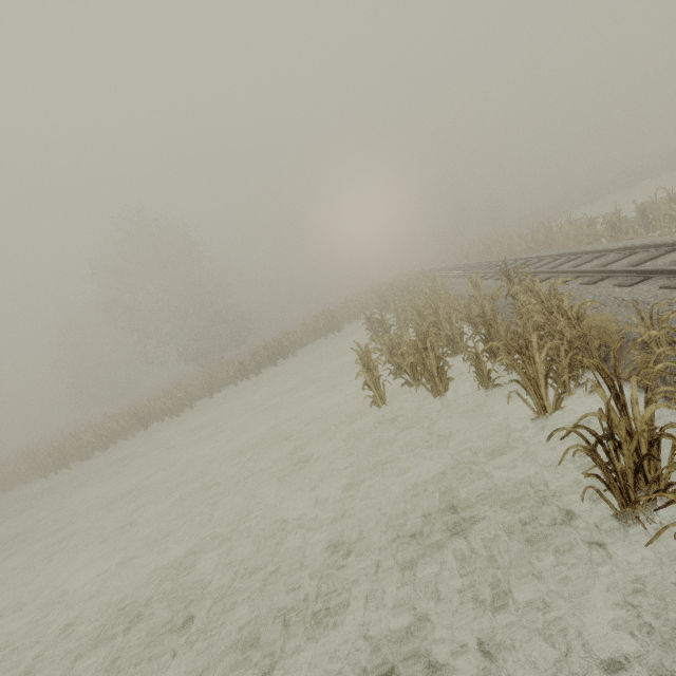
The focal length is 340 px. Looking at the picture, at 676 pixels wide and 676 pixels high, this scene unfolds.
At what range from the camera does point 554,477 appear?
4691 millimetres

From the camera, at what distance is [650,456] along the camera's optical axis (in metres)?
3.30

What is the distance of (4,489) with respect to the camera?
77.9ft

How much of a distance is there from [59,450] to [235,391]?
10.6 metres

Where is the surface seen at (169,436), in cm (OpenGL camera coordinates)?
(-876, -514, -1758)

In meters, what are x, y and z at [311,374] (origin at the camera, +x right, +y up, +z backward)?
(-1.38, -1.86, -17.27)

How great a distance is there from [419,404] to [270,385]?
1199cm

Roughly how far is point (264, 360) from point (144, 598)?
18.8 m

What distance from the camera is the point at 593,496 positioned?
13.7 feet

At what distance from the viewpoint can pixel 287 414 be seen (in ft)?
41.1

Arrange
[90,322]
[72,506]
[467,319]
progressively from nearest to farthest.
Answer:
1. [467,319]
2. [72,506]
3. [90,322]

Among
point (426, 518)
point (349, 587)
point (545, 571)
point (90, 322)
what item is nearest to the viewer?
point (545, 571)

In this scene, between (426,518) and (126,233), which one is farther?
(126,233)

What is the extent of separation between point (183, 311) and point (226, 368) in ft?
58.0

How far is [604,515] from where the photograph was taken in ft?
12.7

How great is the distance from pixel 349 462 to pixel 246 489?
278cm

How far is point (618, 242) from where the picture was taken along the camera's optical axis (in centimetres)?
1198

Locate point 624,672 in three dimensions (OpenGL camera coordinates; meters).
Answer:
(2.24, -2.61, -2.64)

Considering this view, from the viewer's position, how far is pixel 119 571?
283 inches

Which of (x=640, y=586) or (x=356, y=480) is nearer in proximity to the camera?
(x=640, y=586)
